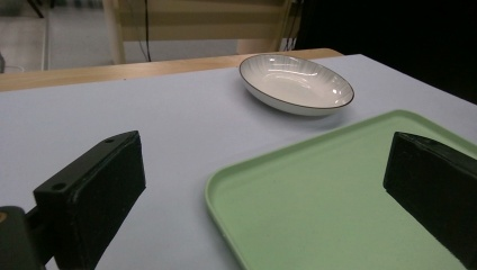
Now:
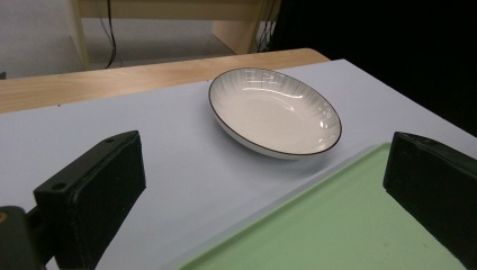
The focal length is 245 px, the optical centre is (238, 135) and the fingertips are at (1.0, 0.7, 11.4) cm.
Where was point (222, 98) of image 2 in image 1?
[249, 75]
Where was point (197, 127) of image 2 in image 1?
[229, 95]
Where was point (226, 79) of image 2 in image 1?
[253, 61]
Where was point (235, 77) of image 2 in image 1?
[260, 60]
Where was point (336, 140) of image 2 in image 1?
[350, 99]
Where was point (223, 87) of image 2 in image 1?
[250, 67]
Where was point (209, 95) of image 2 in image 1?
[240, 68]
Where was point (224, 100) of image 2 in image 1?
[251, 77]
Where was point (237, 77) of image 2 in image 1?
[262, 60]
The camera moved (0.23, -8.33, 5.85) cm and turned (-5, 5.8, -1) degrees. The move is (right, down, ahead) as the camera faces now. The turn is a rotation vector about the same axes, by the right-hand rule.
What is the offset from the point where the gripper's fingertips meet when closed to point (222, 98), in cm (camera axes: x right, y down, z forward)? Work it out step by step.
In image 1: (249, 75)
Lens distortion: small
With the camera's turn undone = (249, 75) rotated by (5, -5.8, 1) degrees = (225, 52)
Shift in y = 52 - 98 = -46 px
Pixels from centre = 52 - 135 = -83 px
Depth = (focal length × move down - pixels from centre × move ahead) / shift = (245 × (-8.33) - (-83) × 5.85) / (-46) = (-2040.85 - (-485.55)) / (-46) = -1555.3 / (-46) = 33.8 cm
Right of the camera = (x - centre x) × depth / focal length = (222 - 238) × 33.8 / 245 = -2.2 cm
Down from the camera = (y - centre y) × depth / focal length = (98 - 135) × 33.8 / 245 = -5.1 cm
Offset = (right, down, depth) - fingertips = (-2.2, -5.1, 33.8) - (1.0, 0.7, 11.4) = (-3.2, -5.8, 22.4) cm
Between the fingers? no
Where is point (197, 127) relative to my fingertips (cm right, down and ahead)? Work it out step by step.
In image 1: (229, 95)
Lens distortion: small
With the camera's turn undone = (229, 95) rotated by (5, -5.8, 1) degrees = (204, 72)
Shift in y = 72 - 127 = -55 px
Pixels from centre = 72 - 135 = -63 px
Depth = (focal length × move down - pixels from centre × move ahead) / shift = (245 × (-8.33) - (-63) × 5.85) / (-55) = (-2040.85 - (-368.55)) / (-55) = -1672.3 / (-55) = 30.4 cm
Right of the camera = (x - centre x) × depth / focal length = (197 - 238) × 30.4 / 245 = -5.1 cm
Down from the camera = (y - centre y) × depth / focal length = (127 - 135) × 30.4 / 245 = -1.0 cm
Offset = (right, down, depth) - fingertips = (-5.1, -1.0, 30.4) - (1.0, 0.7, 11.4) = (-6.1, -1.7, 19.0) cm
Between the fingers? no
